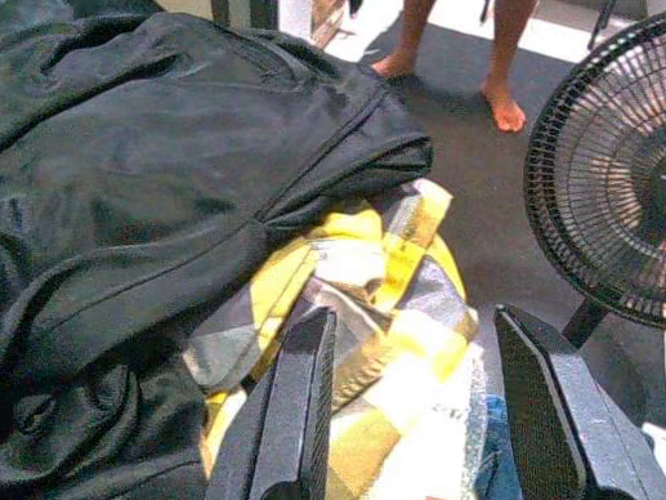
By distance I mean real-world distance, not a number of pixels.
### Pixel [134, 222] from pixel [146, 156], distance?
roughly 42 mm

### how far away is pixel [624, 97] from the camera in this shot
roughly 513 mm

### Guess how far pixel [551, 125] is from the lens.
roughly 556 mm

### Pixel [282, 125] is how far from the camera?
roughly 304 mm

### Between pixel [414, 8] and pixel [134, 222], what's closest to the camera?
pixel [134, 222]

